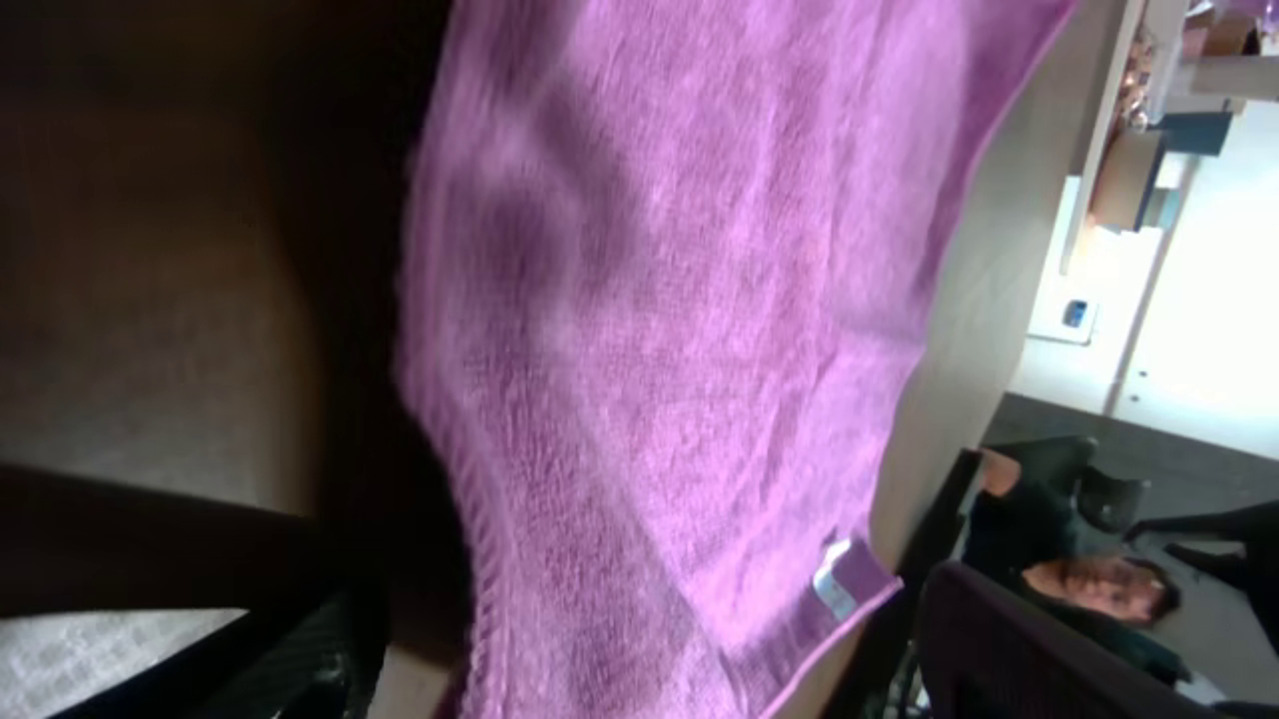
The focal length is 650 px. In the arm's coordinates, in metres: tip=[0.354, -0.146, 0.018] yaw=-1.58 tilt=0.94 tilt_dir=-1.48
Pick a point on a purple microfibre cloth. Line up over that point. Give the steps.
Purple microfibre cloth: at (694, 162)
Going straight down, the gripper lands at: (511, 523)
Offset right in the picture ≈ 0.056 m
Offset up in the picture ≈ 0.056 m
Picture right, in the arm's axes = (cos(yaw), sin(yaw)) = (cos(-1.58), sin(-1.58)) = (-0.009, -1.000)
Picture up, in the arm's axes = (-sin(yaw), cos(yaw)) = (1.000, -0.009)
Move = offset right × picture right + offset up × picture up = 0.056 × (-0.009, -1.000) + 0.056 × (1.000, -0.009) = (0.055, -0.057) m
New position = tip + move = (0.354, -0.146) + (0.055, -0.057) = (0.409, -0.203) m
Distance to move = √(0.055² + (-0.057)²) = 0.079 m
Lined up before moving (within 0.02 m)? 0.079 ≥ 0.02, so no
